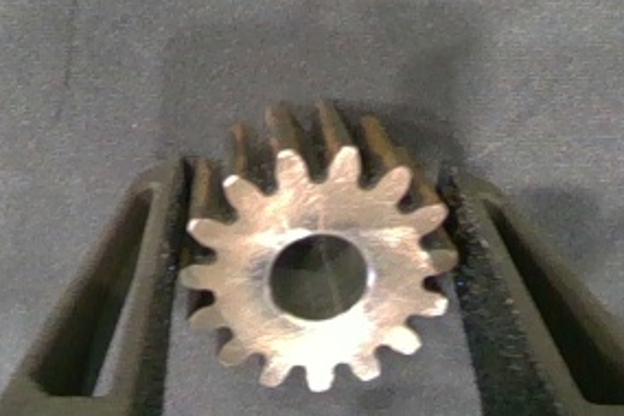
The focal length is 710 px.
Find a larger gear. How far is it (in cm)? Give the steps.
Pixel: (294, 285)
Edge pixels: (189, 229), (451, 266)
Apparent size = √((451 − 189)² + (266 − 229)²) = 265 px
Physical size ≈ 4.2 cm
Distance from the camera = focal length × physical size / apparent size = 710 × 4.2 / 265 = 11.3 cm
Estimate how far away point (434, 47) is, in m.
0.12
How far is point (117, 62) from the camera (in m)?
0.12
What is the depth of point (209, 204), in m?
0.11
